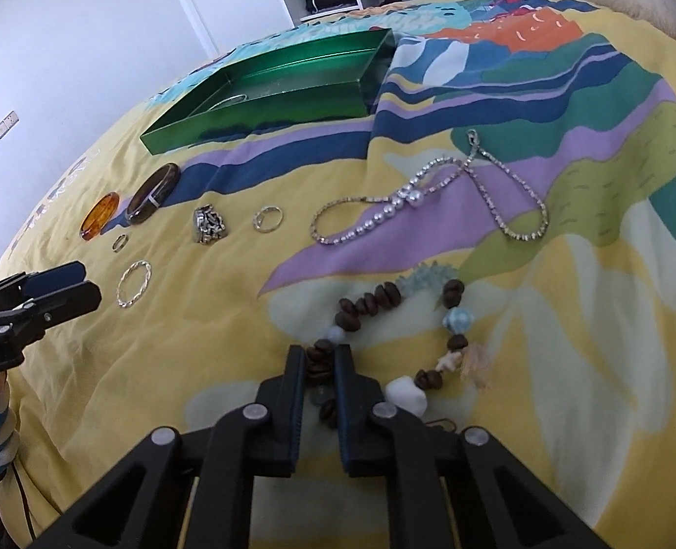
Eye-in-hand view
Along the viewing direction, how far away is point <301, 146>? Around 22 centimeters
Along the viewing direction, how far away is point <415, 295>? Around 12 centimeters
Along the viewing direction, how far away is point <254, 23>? Around 165 centimeters
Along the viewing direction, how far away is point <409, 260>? Around 12 centimeters
